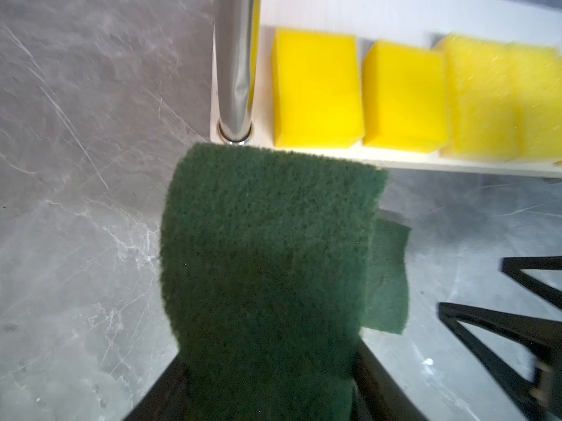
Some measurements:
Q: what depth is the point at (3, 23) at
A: 9.1in.
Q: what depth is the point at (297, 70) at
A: 7.3in.
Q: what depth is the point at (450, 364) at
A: 11.5in.
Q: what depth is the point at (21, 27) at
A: 9.2in.
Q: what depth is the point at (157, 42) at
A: 10.3in.
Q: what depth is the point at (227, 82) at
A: 5.0in.
